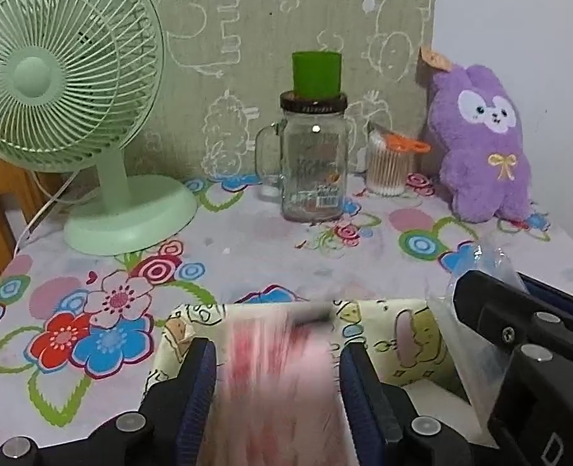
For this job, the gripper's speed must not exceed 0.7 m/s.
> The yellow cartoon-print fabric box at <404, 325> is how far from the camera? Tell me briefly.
That's 19.3 cm.
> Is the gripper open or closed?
Open, with its fingers apart.
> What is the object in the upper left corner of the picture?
It is a pale green electric fan.
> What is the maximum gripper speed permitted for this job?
The maximum permitted gripper speed is 0.7 m/s.
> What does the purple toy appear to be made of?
The purple toy appears to be made of soft plush fabric.
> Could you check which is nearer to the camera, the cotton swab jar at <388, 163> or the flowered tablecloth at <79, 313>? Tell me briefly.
The flowered tablecloth, it seems.
